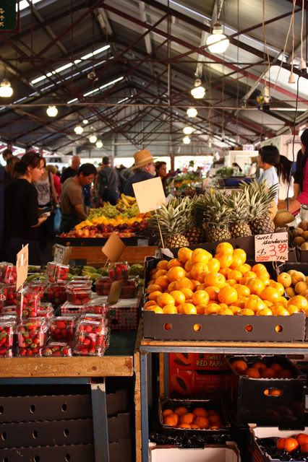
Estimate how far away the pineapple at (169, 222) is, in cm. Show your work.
Edges: (171, 198), (171, 248)
Actual span ≈ 30.3 cm
Span in pixels = 248 - 198 = 50 px
Focal length ≈ 500 px
Distance = focal length * actual span / span in pixels = 500 * 30.3 / 50 = 303.0 cm
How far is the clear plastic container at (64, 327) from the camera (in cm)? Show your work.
Edges: (63, 316), (63, 342)
Actual span ≈ 11.4 cm
Span in pixels = 342 - 316 = 26 px
Distance = focal length * actual span / span in pixels = 500 * 11.4 / 26 = 219.2 cm
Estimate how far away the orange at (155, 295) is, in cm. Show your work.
Edges: (158, 290), (150, 300)
Actual span ≈ 5.8 cm
Span in pixels = sqrt((158 - 150)^2 + (300 - 290)^2) = 13 px
Distance = focal length * actual span / span in pixels = 500 * 5.8 / 13 = 223.1 cm
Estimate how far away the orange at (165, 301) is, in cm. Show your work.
Edges: (156, 300), (174, 300)
Actual span ≈ 7.4 cm
Span in pixels = 174 - 156 = 18 px
Distance = focal length * actual span / span in pixels = 500 * 7.4 / 18 = 205.6 cm
